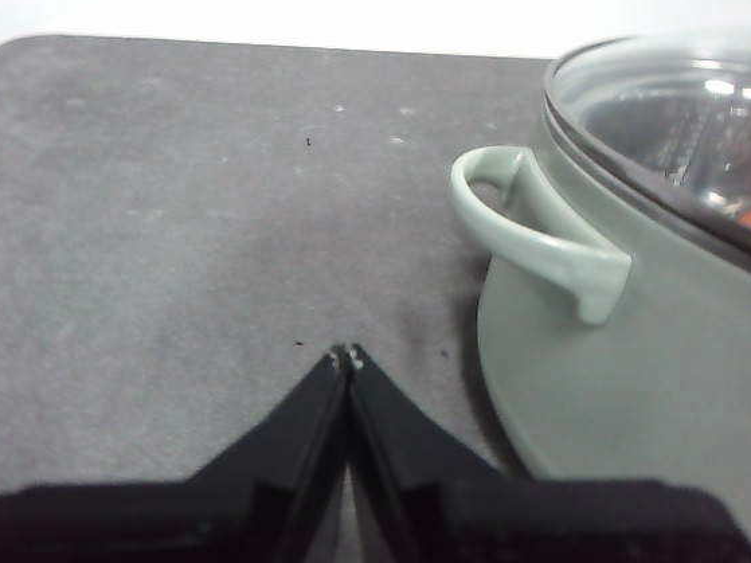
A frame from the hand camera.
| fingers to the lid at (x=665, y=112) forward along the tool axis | 18 cm. |
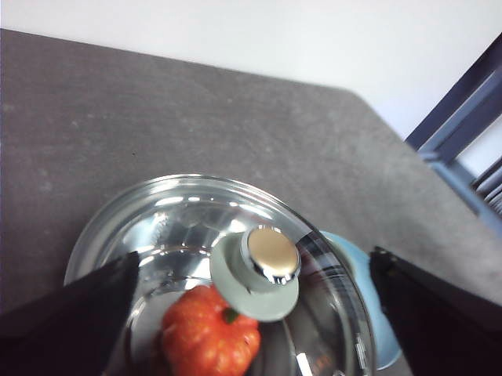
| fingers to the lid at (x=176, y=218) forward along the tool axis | 18 cm. |
